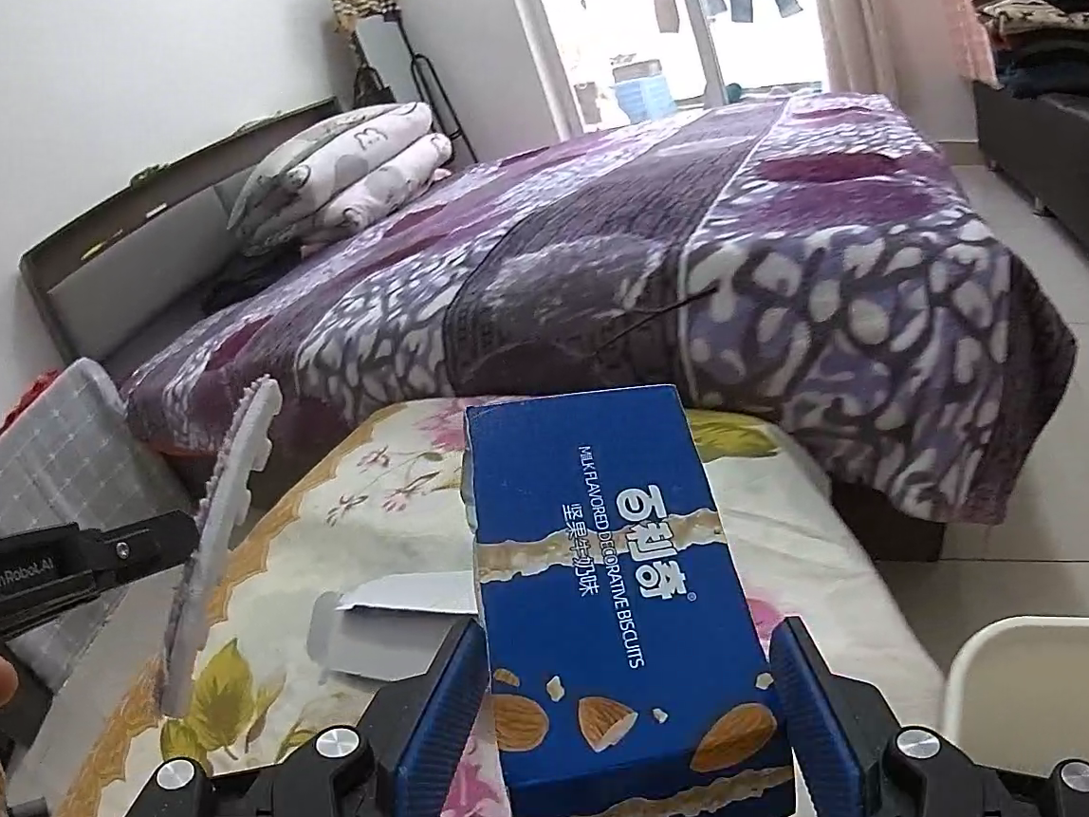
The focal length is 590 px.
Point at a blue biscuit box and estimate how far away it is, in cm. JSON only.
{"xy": [623, 607], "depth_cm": 11.5}
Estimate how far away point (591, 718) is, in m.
0.103
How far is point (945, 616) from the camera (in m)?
0.533
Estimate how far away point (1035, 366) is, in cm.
41.2
